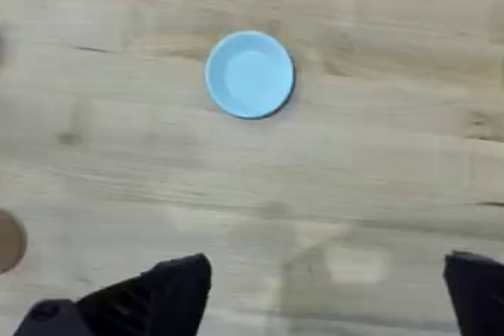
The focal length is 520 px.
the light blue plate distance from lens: 19 inches
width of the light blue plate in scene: 3 inches
